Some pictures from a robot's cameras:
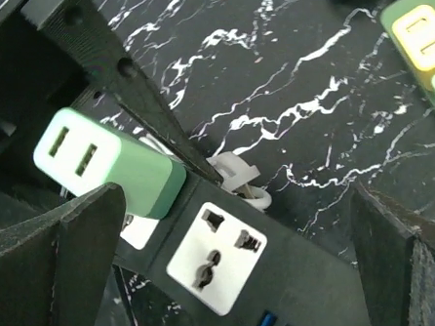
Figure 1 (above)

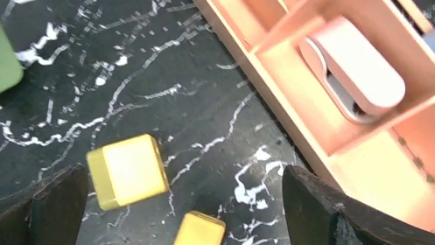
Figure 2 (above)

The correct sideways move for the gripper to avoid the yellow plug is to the right.
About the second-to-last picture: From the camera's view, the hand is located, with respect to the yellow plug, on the left.
